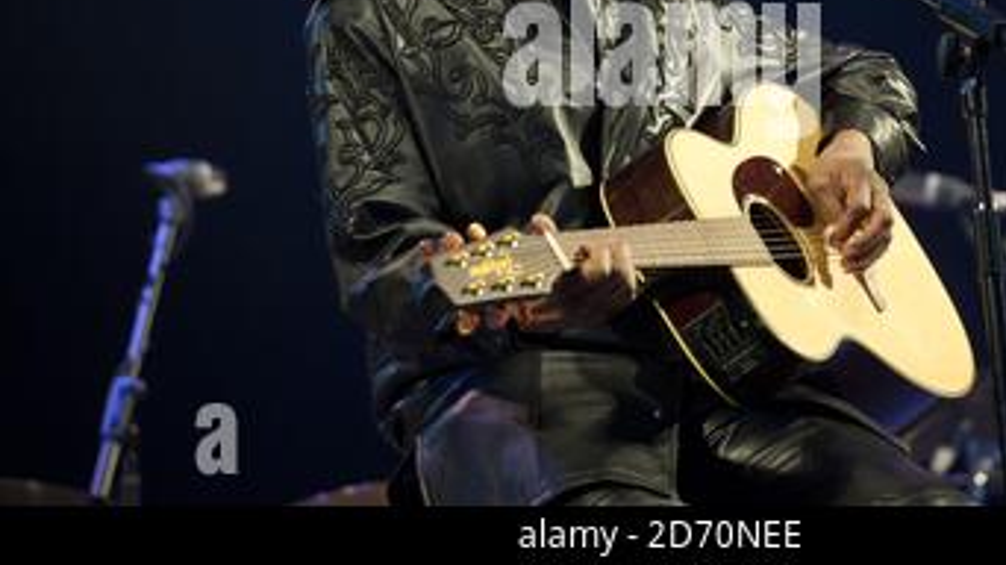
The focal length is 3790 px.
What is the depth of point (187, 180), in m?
12.477
